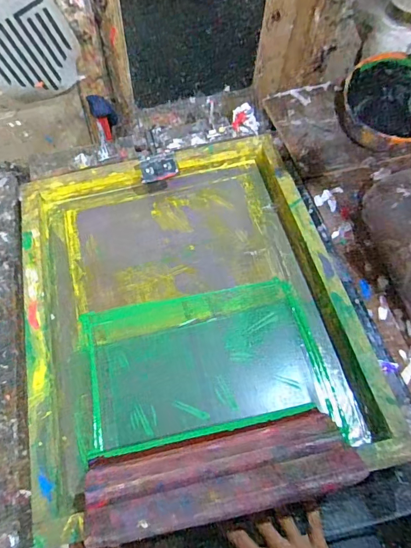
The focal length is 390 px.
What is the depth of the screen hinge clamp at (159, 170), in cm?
66.7
